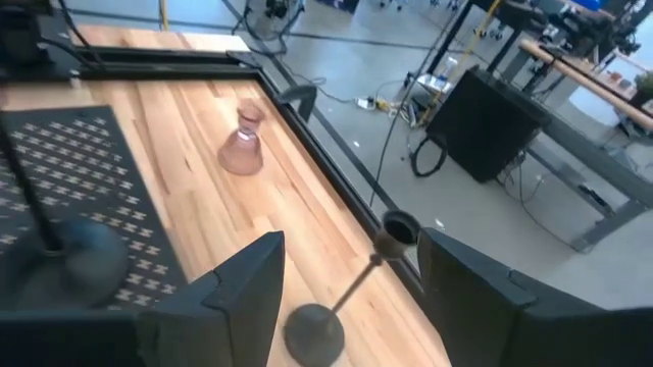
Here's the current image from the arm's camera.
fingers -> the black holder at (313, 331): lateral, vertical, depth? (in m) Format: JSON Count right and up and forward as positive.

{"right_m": -0.022, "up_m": -0.220, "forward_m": 0.185}

